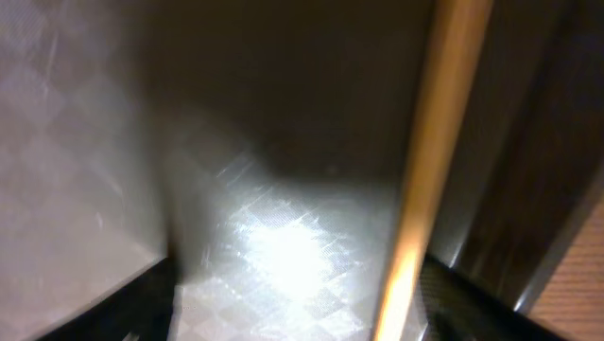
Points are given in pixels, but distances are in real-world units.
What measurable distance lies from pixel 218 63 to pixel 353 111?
0.034 meters

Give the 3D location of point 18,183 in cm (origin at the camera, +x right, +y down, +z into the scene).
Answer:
(-8.0, 0.4, 8.5)

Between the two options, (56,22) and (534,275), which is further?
(534,275)

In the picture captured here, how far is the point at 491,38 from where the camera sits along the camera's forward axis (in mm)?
67

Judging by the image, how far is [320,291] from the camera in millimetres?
101

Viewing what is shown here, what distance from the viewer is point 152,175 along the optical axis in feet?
0.273

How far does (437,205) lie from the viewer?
85 millimetres

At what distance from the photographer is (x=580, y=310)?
10.5cm

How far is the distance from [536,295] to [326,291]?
68 millimetres

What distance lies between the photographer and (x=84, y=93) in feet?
0.242

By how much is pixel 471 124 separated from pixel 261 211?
5.9 cm

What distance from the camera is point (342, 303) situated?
10.3 centimetres

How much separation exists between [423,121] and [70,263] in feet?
0.375

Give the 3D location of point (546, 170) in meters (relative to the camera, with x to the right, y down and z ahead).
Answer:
(0.064, 0.000, 0.080)

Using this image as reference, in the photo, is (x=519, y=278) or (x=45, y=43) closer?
(x=45, y=43)

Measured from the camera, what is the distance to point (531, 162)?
7.9 cm

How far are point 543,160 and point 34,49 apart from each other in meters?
0.127

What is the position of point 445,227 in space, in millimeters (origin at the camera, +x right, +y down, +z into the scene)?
(41, 16, 88)

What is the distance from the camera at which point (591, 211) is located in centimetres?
8.6

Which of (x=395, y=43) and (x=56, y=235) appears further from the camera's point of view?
(x=56, y=235)
